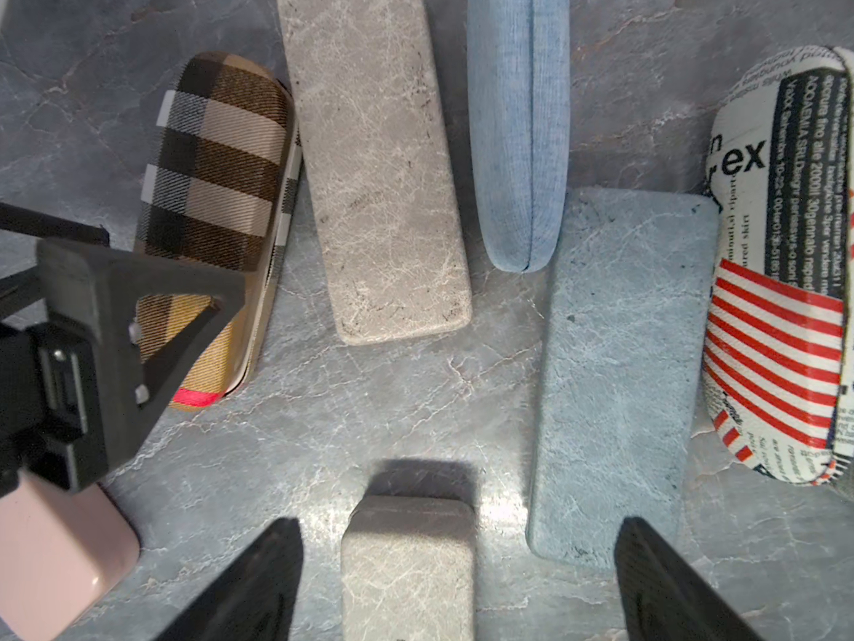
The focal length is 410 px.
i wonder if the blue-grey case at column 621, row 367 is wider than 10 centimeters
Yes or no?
no
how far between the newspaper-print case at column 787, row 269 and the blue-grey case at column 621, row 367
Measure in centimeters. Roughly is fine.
around 7 centimeters
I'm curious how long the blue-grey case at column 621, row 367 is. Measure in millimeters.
around 160 millimeters
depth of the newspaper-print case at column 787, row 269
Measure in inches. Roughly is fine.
around 6 inches
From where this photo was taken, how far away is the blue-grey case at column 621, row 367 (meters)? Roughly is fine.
around 0.18 meters
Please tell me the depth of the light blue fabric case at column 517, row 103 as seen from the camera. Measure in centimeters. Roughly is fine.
around 16 centimeters
